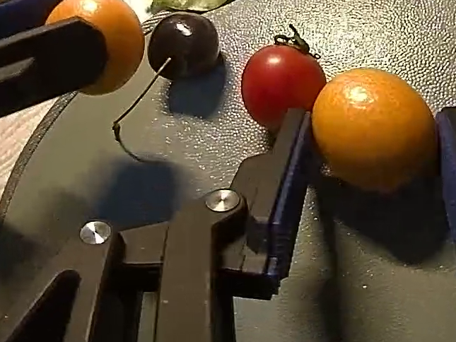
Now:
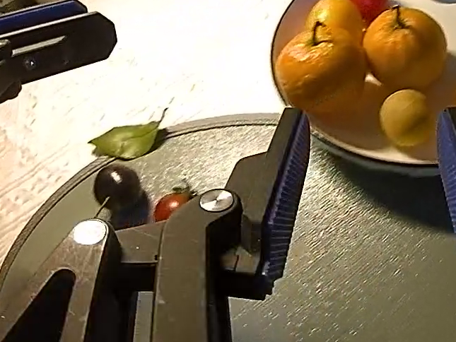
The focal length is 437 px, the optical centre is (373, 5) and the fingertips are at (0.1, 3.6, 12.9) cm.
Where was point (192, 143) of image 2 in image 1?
out of view
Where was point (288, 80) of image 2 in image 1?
out of view
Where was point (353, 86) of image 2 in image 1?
out of view
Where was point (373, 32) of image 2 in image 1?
out of view
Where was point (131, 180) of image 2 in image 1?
[204, 35]
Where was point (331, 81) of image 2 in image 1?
out of view
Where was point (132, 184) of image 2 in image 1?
[206, 39]
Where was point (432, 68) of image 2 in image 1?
out of view
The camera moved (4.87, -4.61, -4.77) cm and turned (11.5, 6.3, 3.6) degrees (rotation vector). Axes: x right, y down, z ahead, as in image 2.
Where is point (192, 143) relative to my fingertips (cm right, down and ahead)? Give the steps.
Same point in image 1: out of view, so can't triangulate
Depth ≈ 22.3 cm
Right of the camera ≈ -10.2 cm
Down from the camera ≈ 7.8 cm
From the fingertips = (right, down, depth) - fingertips = (-10.2, 7.8, 22.3) - (0.1, 3.6, 12.9) = (-10.3, 4.2, 9.4) cm
Is that point where the fingertips would close? no
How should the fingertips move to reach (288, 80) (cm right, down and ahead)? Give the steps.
Same point in image 1: out of view, so can't triangulate
Depth ≈ 19.9 cm
Right of the camera = (x - centre x) * depth / focal length = (288 - 373) * 19.9 / 437 = -3.9 cm
Down from the camera = (y - centre y) * depth / focal length = (80 - 5) * 19.9 / 437 = 3.4 cm
From the fingertips = (right, down, depth) - fingertips = (-3.9, 3.4, 19.9) - (0.1, 3.6, 12.9) = (-4.0, -0.2, 7.0) cm
Is that point where the fingertips would close? no
